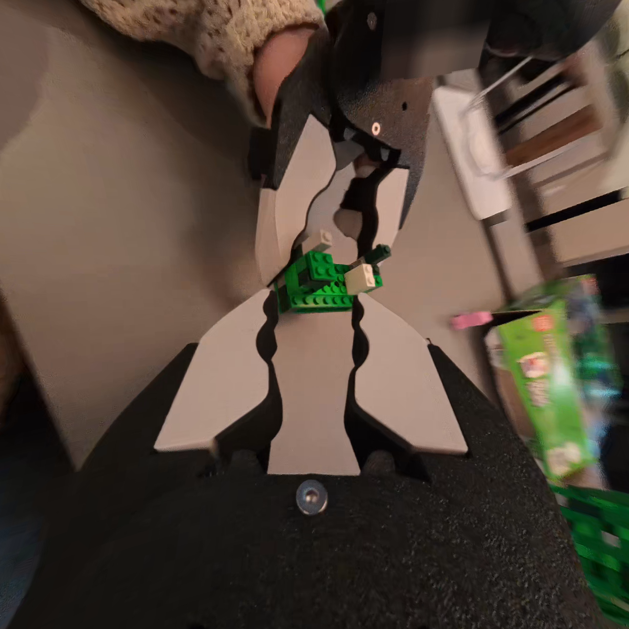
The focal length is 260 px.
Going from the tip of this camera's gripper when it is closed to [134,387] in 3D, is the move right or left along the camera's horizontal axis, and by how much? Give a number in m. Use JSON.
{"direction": "left", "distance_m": 0.109}

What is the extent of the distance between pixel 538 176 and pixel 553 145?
4.546 ft

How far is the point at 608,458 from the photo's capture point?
7.283ft

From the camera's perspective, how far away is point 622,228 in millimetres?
2614

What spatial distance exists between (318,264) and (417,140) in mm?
109

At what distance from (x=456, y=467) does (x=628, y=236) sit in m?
4.065

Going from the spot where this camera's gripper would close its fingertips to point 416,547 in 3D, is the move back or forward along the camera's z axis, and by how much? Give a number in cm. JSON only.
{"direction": "back", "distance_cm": 10.0}

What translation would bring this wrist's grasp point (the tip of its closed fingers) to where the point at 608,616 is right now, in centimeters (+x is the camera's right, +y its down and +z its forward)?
(25.5, 27.1, 8.5)

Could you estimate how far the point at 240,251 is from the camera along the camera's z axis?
212 millimetres

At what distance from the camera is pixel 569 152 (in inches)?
104.77

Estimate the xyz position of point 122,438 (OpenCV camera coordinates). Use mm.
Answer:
(-46, 29, 62)

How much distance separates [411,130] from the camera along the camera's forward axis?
0.162m

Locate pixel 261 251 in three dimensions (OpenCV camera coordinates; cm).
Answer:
(-3.1, -3.7, 15.6)

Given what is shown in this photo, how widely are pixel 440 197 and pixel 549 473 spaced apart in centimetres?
40.8

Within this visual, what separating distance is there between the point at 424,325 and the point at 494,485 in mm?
289

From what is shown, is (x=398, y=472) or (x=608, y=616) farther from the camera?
(x=608, y=616)

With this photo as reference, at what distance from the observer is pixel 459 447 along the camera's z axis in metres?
0.062

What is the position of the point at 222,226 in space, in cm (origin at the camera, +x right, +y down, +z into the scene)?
(-7.2, -6.9, 20.7)

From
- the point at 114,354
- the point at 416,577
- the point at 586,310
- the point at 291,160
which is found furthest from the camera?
the point at 586,310

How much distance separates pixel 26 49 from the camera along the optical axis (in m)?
0.158

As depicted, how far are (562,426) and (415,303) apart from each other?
0.875 feet

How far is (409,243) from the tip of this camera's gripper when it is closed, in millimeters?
240

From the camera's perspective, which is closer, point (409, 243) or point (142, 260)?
point (142, 260)

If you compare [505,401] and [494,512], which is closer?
[494,512]

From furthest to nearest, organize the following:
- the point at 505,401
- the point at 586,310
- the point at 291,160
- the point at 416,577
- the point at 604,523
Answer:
the point at 586,310, the point at 505,401, the point at 604,523, the point at 291,160, the point at 416,577

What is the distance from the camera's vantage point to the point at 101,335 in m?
0.156

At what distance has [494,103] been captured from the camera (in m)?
2.641
